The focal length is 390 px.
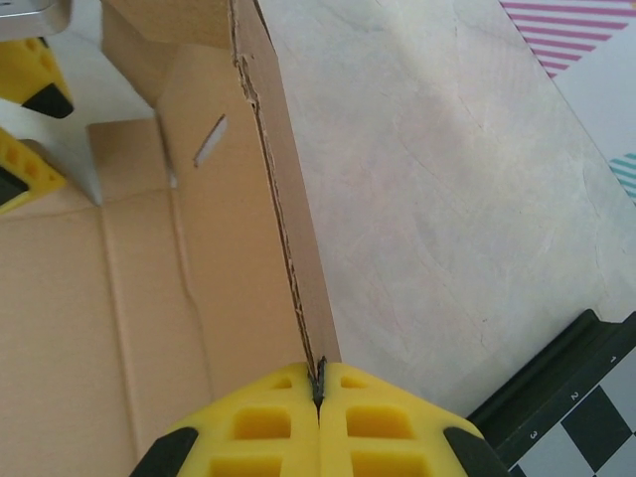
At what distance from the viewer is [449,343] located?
0.289 m

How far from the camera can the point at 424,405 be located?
2.75 inches

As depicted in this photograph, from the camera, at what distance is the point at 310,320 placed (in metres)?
0.090

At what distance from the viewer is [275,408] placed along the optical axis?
2.77 inches

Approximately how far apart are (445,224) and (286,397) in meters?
0.256

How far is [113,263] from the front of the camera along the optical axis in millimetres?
246

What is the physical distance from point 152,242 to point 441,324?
0.697 feet

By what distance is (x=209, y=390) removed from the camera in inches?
9.66

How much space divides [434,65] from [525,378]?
0.841 ft

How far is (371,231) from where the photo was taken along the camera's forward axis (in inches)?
11.43

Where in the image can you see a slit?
[209, 141]

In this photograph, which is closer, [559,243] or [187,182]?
[187,182]

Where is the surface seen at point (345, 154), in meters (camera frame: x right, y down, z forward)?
(0.024, -0.065, 0.296)

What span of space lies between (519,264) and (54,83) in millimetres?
344

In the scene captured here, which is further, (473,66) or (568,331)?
(473,66)

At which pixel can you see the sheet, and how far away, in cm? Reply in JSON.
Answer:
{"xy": [99, 298], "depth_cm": 24.0}

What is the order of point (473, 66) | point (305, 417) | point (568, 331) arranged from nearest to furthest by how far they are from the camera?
point (305, 417)
point (568, 331)
point (473, 66)

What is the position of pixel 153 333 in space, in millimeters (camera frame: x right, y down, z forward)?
(-100, 59, 244)

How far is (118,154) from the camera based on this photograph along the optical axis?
25.8 cm
